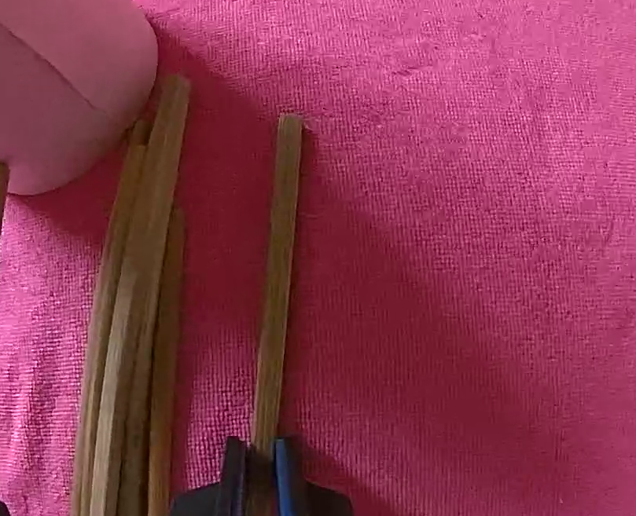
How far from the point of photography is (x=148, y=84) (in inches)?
5.36

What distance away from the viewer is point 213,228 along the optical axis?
12.9cm

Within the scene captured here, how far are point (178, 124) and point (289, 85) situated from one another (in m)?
0.034

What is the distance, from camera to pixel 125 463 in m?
0.113

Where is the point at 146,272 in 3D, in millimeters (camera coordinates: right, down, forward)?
(-44, 3, 121)

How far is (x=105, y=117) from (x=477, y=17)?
4.54 inches

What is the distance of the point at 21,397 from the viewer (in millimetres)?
125

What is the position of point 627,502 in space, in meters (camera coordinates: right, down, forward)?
(0.092, 0.064, 0.105)

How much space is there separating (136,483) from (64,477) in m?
0.028

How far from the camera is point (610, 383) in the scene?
11.2 centimetres

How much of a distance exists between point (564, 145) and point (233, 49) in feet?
0.331

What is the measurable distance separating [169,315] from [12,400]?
0.204ft

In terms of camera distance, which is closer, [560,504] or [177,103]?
[560,504]

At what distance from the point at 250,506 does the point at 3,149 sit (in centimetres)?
11.5

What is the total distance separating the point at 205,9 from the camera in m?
0.142

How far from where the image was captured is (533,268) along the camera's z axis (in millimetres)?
120

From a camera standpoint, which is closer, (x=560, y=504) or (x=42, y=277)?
(x=560, y=504)

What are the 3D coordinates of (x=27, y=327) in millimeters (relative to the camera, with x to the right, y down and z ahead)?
(-88, 19, 128)

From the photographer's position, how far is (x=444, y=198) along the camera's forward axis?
125 millimetres

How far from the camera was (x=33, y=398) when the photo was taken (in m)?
0.124
